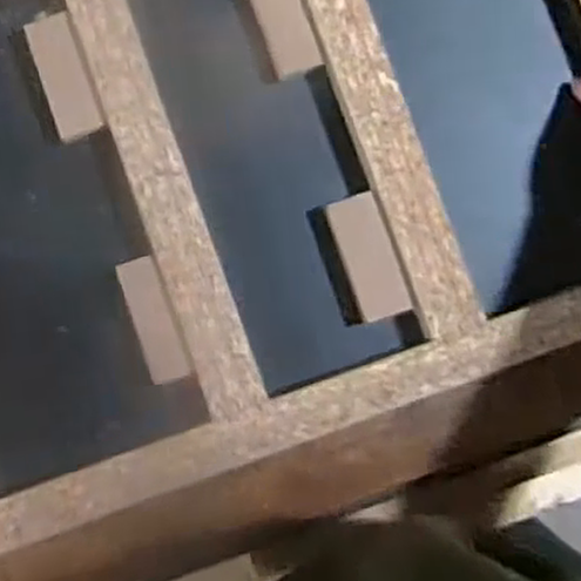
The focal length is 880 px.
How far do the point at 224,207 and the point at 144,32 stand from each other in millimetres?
129

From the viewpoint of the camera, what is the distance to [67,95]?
0.558m

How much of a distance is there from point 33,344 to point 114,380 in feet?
0.192

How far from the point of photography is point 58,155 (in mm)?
570

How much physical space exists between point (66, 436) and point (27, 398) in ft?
0.115

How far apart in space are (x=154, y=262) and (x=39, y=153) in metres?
0.109

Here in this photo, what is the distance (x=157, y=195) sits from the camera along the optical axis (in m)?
0.554

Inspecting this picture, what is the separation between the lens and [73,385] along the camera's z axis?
562 millimetres

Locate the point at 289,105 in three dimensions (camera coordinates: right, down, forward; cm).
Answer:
(-0.1, -12.5, 58.5)

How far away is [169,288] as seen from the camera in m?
0.555

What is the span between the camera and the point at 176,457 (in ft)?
1.819

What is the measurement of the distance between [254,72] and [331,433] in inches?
9.58

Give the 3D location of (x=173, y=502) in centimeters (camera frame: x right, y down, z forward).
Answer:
(-7.4, 13.2, 55.9)

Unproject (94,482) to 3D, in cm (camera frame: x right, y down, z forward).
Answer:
(-12.3, 12.0, 55.4)

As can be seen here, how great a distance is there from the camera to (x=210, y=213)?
592 millimetres

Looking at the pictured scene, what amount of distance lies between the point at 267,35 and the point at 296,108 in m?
0.053

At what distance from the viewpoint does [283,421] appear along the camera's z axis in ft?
1.851

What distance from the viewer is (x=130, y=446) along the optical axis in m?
0.556
